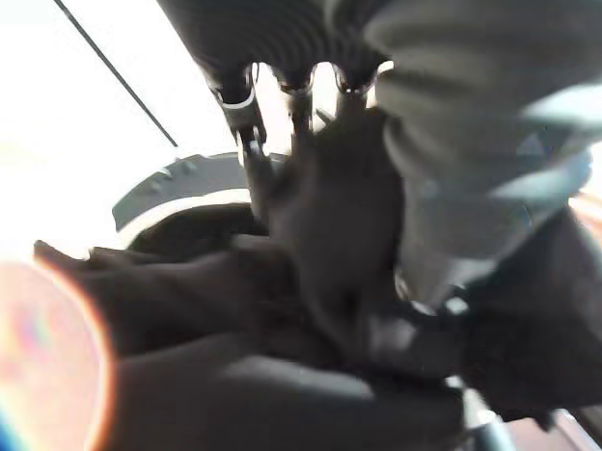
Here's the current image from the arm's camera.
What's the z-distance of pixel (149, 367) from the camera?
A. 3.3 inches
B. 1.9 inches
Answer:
A
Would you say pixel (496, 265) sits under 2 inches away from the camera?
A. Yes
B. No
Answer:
B
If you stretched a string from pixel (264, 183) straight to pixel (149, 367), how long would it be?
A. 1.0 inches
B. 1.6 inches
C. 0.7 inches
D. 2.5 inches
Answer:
D
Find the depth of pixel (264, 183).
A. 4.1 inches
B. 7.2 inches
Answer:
A
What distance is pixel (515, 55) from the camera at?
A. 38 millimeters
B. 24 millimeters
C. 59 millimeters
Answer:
A
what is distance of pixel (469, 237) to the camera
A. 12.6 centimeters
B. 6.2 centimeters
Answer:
B
